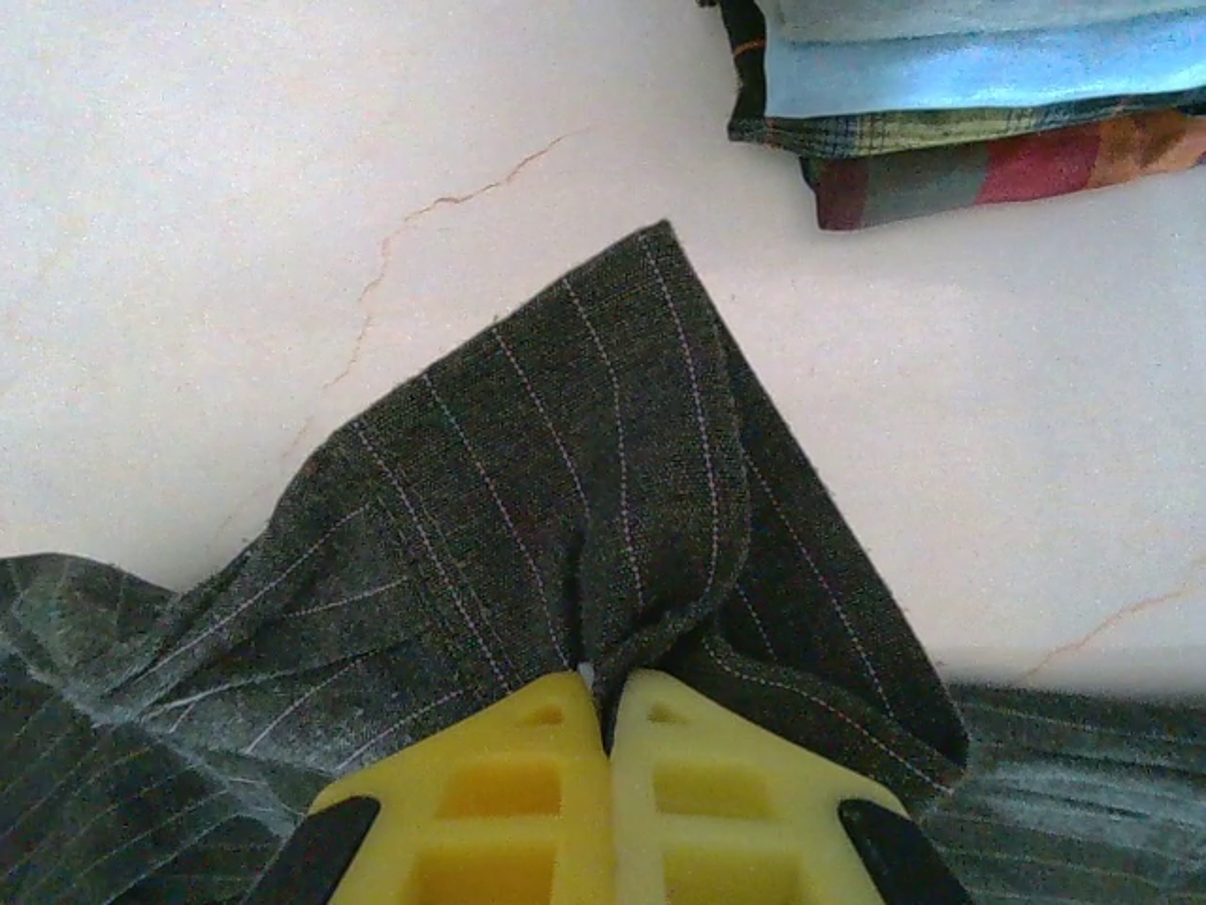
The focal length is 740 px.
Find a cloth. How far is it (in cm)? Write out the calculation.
Pixel: (863, 193)
Edge pixels: (1002, 139), (1011, 201)
Apparent size = √((1011 − 1002)² + (201 − 139)²) = 63 px
True size ≈ 2.0 cm
Depth = focal length × true size / apparent size = 740 × 2.0 / 63 = 23.5 cm
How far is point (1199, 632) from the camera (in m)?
0.243
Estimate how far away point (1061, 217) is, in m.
0.239
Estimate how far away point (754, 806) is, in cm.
7.0
